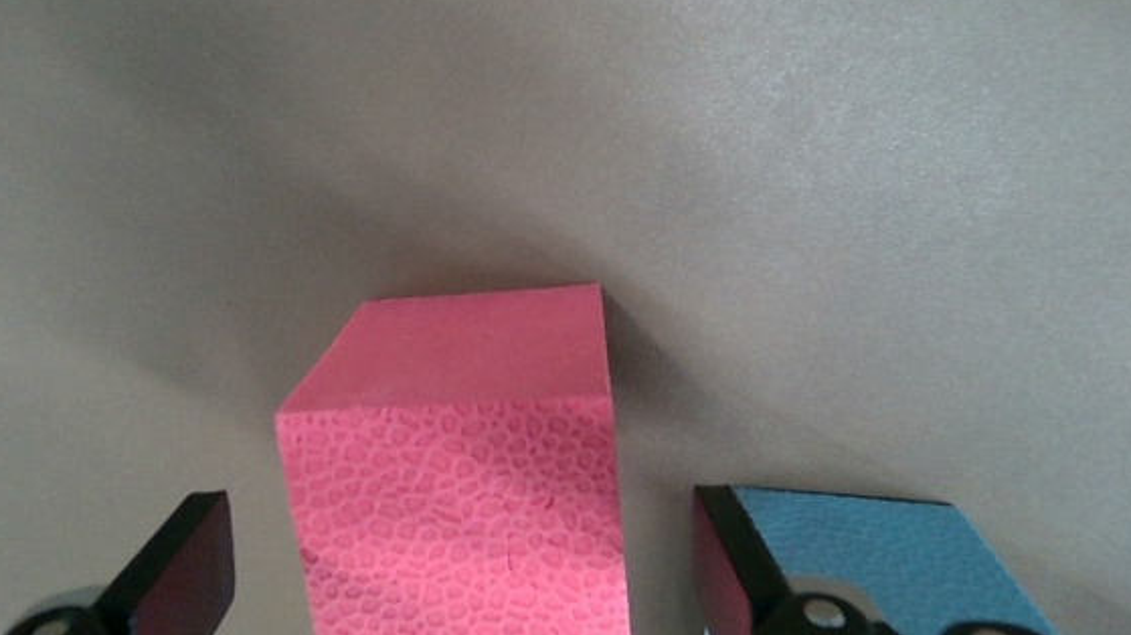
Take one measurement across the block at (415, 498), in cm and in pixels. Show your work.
Physical size ≈ 5.8 cm
Opposite edges: (291, 508), (616, 483)
Size in pixels = √((616 - 291)² + (508 - 483)²) = 326 px
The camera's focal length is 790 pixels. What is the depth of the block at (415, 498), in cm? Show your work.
Distance = focal length × physical size / size in pixels = 790 × 5.8 / 326 = 14.1 cm
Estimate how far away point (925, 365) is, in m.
0.19
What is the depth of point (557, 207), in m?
0.18
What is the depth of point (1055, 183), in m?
0.17
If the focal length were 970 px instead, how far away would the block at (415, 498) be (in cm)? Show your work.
Distance = focal length × physical size / size in pixels = 970 × 5.8 / 326 = 17.3 cm
